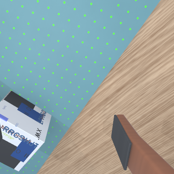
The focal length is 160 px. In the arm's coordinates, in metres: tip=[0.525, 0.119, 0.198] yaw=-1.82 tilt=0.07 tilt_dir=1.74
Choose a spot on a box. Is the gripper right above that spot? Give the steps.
Box: at (19, 130)
Spot straight below the gripper: (66, 75)
Offset right in the image ≈ -0.057 m
Offset up in the image ≈ -0.054 m
Image right, in the arm's axes = (cos(yaw), sin(yaw)) = (cos(-1.82), sin(-1.82)) = (-0.247, -0.969)
Image up, in the arm's axes = (-sin(yaw), cos(yaw)) = (0.969, -0.247)
Move = offset right × image right + offset up × image up = -0.057 × (-0.247, -0.969) + (-0.054) × (0.969, -0.247) = (-0.038, 0.069) m
Target = tip + move = (0.525, 0.119) + (-0.038, 0.069) = (0.487, 0.188) m
Length of the move = √((-0.038)² + 0.069²) = 0.079 m
Lined up (within 0.02 m)? 0.079 ≥ 0.02, so no
